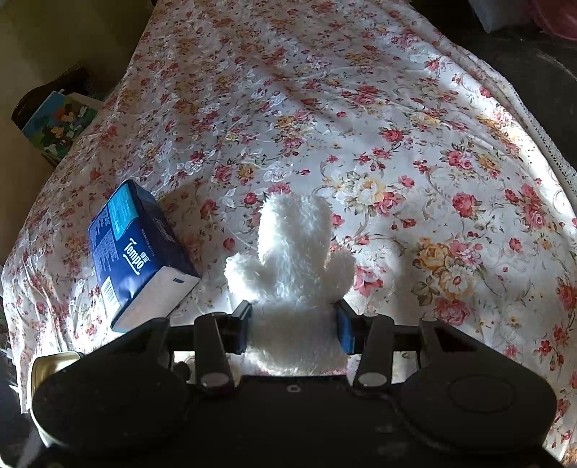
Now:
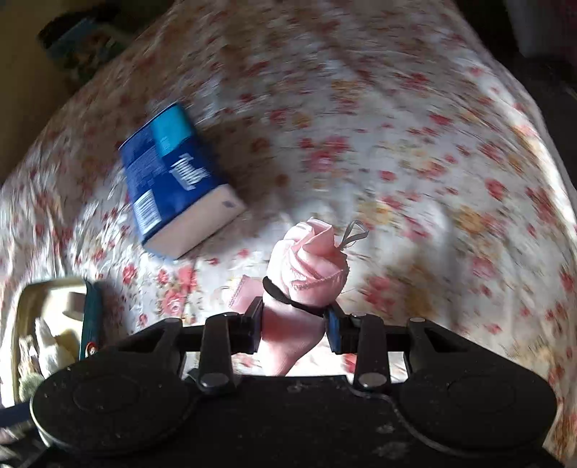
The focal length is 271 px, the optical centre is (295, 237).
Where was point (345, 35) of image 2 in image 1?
[290, 62]
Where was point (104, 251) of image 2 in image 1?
[94, 326]
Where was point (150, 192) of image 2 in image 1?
[109, 278]
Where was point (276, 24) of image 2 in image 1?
[224, 67]
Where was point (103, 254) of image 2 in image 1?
[94, 329]
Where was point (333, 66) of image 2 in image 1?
[278, 101]
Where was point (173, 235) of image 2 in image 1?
[136, 315]
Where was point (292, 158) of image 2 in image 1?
[237, 219]
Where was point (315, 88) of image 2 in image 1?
[260, 132]
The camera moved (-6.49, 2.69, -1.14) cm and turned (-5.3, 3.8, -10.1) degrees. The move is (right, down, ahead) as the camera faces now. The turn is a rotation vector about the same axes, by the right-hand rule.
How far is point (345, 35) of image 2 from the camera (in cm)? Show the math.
Same point in image 1: (290, 62)
Lens distortion: too large to triangulate
Depth ≈ 37.6 cm
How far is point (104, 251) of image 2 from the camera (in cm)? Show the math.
Same point in image 1: (94, 326)
Lens distortion: too large to triangulate
Depth ≈ 27.7 cm
